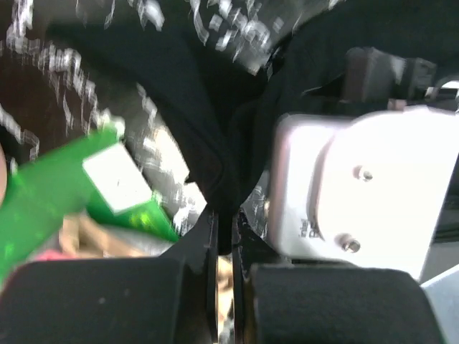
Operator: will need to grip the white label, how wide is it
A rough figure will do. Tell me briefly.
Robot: Something like 6 centimeters.
